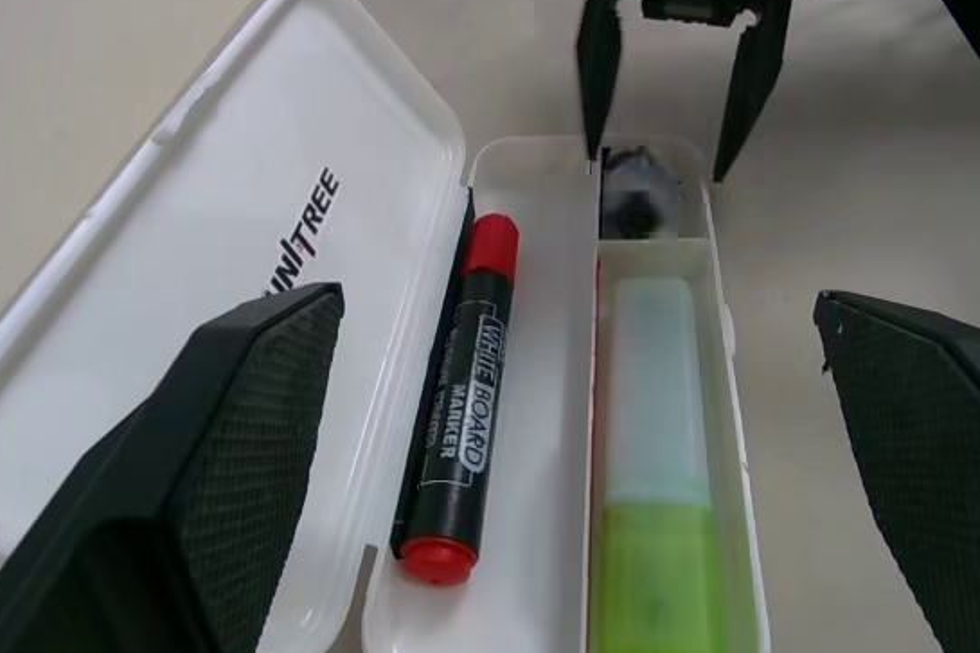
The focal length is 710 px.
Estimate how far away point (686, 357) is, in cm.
19.8
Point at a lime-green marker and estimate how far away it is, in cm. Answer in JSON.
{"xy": [660, 580], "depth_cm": 15.8}
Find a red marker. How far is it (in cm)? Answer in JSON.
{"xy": [445, 529], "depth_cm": 15.9}
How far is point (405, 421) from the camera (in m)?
0.180
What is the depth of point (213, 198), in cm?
15.5
